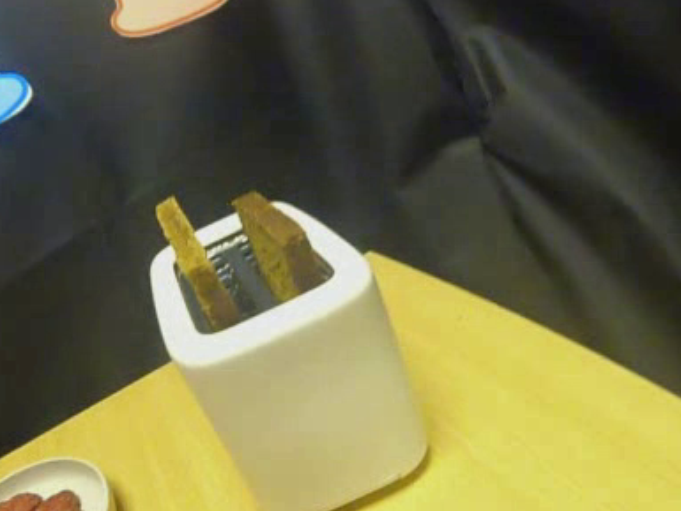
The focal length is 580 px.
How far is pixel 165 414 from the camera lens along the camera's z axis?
489 millimetres

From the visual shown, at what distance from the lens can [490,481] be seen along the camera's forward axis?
309 mm

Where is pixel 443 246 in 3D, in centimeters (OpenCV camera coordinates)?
(14.1, -1.9, 77.1)

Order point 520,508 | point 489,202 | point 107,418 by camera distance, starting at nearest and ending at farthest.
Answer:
point 520,508 < point 107,418 < point 489,202

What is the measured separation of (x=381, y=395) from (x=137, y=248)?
0.412m

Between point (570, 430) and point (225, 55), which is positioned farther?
point (225, 55)

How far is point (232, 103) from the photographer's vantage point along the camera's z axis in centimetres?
65.7

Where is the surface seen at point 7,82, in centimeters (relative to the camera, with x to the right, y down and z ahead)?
(-33.9, -24.5, 53.0)

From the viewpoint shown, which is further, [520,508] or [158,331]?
[158,331]

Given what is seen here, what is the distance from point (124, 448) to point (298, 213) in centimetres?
29.1

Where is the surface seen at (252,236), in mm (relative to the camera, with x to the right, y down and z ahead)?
(-58, -15, 376)

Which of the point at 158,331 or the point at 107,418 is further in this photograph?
the point at 158,331

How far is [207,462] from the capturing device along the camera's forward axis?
0.403 m

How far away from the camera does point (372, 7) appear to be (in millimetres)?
714

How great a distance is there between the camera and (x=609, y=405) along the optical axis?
33.7cm

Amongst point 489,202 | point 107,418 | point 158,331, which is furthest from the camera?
point 489,202

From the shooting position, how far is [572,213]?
0.735 m

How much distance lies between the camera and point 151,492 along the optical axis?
15.16 inches

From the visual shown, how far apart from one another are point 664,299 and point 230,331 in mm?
637

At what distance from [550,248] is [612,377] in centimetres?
43.1

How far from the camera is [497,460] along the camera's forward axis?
1.063ft

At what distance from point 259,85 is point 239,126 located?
0.220ft

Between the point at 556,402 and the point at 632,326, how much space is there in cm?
44.3
